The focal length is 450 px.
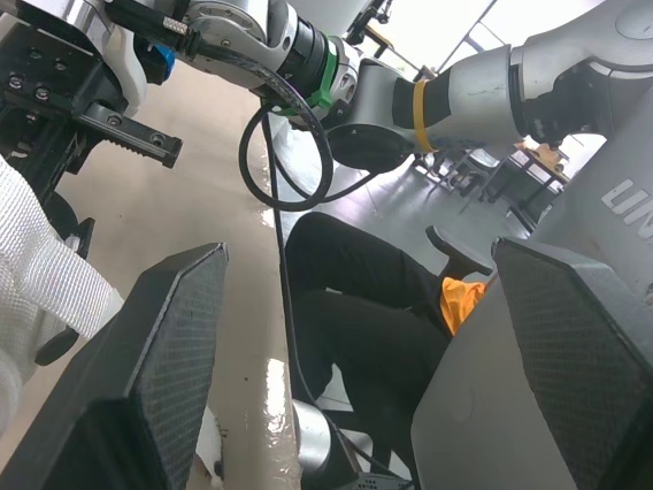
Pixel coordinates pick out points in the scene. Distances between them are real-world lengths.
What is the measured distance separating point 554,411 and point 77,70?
0.208 m

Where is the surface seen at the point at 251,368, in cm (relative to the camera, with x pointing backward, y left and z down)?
(-27.0, 4.5, 7.3)

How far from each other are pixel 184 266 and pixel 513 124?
0.941 feet

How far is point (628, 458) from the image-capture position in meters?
0.063

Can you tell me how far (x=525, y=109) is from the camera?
298mm

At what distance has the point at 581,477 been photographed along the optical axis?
0.072 metres

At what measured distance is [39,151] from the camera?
0.606ft

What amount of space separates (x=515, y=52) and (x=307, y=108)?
0.156 metres

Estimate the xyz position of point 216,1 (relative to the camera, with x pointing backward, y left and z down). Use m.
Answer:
(-0.250, 0.062, -0.137)

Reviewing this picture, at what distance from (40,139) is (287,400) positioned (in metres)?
0.185

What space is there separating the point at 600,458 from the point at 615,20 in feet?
0.929

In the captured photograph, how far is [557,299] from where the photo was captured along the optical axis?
3.11 inches

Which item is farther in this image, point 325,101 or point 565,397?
point 325,101

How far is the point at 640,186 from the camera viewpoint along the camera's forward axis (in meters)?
0.217

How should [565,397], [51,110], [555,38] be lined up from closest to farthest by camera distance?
[565,397] → [51,110] → [555,38]

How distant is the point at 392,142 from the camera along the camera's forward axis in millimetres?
354

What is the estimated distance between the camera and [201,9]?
0.251 metres

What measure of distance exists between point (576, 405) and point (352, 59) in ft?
1.043

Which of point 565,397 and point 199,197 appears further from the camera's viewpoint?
point 199,197

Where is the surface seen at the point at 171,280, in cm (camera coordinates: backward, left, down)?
(-7.5, 2.5, 0.6)

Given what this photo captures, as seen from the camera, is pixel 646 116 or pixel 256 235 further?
pixel 256 235

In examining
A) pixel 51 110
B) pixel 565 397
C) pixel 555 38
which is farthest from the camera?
pixel 555 38

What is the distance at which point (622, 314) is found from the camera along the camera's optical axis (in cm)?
6.6
